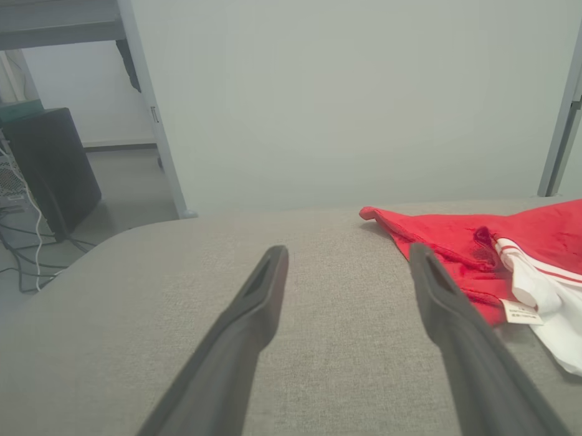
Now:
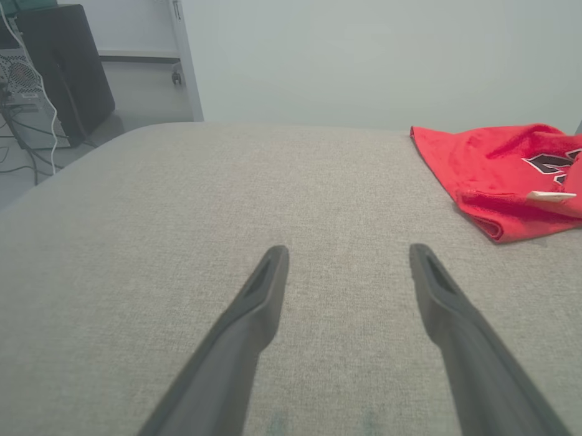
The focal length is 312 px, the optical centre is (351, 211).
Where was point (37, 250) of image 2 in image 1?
[17, 393]
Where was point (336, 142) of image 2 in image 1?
[311, 232]
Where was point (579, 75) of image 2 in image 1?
[533, 129]
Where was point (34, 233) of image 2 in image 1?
[14, 373]
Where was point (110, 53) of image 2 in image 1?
[96, 144]
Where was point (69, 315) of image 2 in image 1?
out of view
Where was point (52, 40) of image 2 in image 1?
[37, 144]
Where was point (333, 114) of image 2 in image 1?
[311, 191]
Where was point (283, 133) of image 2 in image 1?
[260, 228]
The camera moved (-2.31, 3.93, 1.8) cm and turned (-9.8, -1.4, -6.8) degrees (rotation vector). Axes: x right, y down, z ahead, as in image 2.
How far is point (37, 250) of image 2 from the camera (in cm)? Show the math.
Same point in image 1: (17, 393)
Lens distortion: too large to triangulate
Depth ~ 23.0 cm
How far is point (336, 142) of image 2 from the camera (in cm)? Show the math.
Same point in image 1: (311, 232)
Lens distortion: small
Corrected for the turn = (311, 232) rotated by (9.8, 1.4, 6.8) degrees = (320, 174)
Shift in y = 174 - 142 = 32 px
Pixels from centre = 174 - 211 = -37 px
Depth = (focal length * move down - pixels from centre * move ahead) / shift = (312 * 3.93 - (-37) * 1.8) / 32 = (1226.16 - (-66.6)) / 32 = 1292.76 / 32 = 40.4 cm
